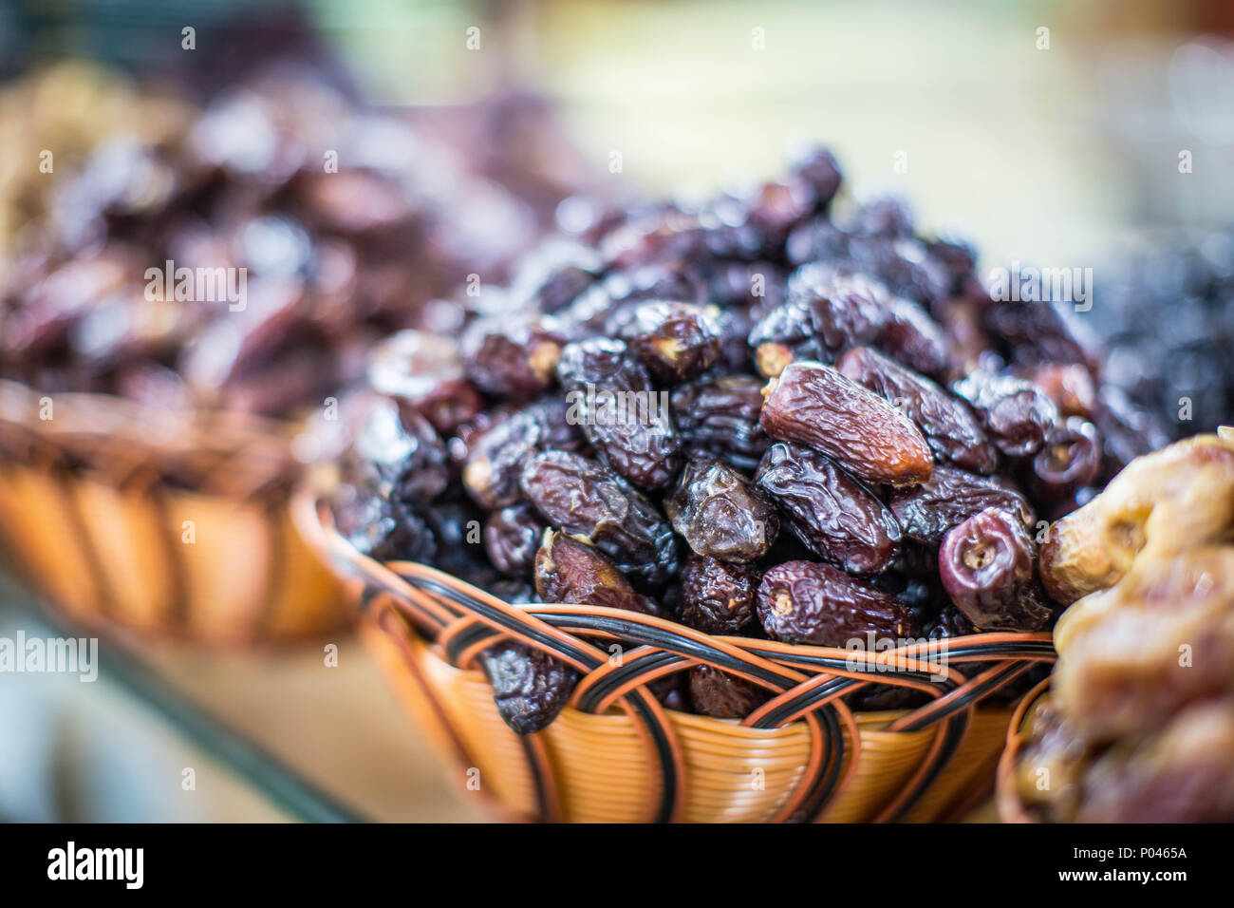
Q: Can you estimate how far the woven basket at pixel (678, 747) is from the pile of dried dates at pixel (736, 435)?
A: 7.2 cm
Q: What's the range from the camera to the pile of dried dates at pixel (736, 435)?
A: 25.9 cm
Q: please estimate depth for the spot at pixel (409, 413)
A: 28.0 cm
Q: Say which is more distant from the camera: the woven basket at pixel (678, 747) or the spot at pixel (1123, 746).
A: the woven basket at pixel (678, 747)
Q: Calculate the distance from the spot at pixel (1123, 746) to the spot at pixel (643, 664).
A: 9.0 cm
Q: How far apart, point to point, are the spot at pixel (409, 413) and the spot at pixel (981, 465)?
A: 14.0 cm
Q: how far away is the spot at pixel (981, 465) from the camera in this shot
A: 25.2 cm
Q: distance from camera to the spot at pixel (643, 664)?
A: 22.6 cm
